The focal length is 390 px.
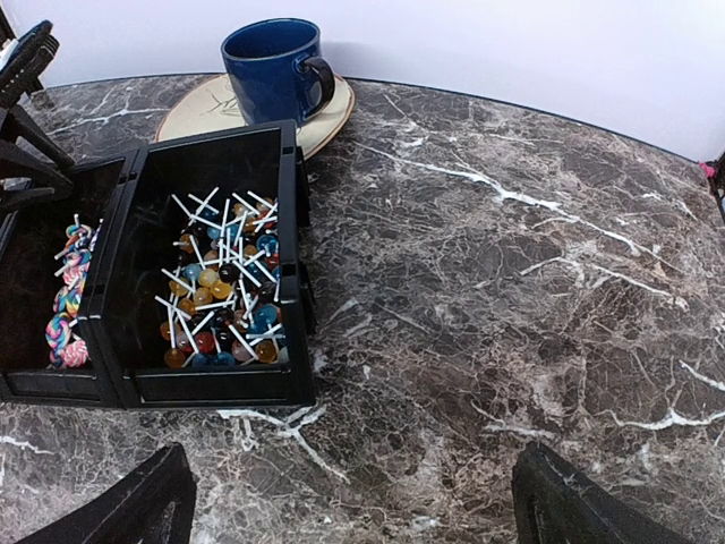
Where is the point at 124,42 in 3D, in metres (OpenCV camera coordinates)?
(-0.349, -0.352, 0.451)

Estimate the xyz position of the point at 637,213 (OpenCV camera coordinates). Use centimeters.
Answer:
(27.3, -5.6, 29.9)

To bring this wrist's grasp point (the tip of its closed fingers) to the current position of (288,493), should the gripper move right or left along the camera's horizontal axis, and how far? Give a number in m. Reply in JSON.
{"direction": "left", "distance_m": 0.038}

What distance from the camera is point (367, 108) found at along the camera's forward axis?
38.3 centimetres

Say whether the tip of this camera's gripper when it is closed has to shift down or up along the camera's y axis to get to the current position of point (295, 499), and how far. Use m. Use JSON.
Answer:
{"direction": "down", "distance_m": 0.081}

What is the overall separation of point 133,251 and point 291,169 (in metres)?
0.11

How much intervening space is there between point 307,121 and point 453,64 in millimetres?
192

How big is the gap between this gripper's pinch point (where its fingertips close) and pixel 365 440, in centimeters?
13.3

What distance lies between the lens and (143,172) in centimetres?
23.8

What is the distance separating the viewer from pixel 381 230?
11.72 inches

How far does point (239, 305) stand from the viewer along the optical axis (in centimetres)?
24.5

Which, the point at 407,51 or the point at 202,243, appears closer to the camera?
the point at 202,243

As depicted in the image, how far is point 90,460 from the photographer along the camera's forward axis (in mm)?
208

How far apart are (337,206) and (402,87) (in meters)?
0.19

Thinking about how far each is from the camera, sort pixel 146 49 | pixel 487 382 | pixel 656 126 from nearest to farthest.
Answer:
pixel 487 382, pixel 656 126, pixel 146 49

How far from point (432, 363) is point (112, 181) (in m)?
0.27

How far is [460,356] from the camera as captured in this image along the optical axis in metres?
0.24

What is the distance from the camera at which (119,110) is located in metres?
0.43

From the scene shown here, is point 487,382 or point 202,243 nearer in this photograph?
point 487,382

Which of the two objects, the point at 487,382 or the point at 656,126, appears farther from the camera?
the point at 656,126

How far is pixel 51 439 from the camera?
0.21 meters

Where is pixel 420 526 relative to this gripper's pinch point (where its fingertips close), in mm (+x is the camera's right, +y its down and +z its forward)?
(39, 94, 94)

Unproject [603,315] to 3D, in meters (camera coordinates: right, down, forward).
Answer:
(0.189, 0.032, 0.249)

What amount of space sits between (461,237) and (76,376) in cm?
28.5

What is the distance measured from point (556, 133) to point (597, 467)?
326 millimetres

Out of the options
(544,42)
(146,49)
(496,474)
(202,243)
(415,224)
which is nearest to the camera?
(496,474)

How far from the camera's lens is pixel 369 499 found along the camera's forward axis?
198 mm
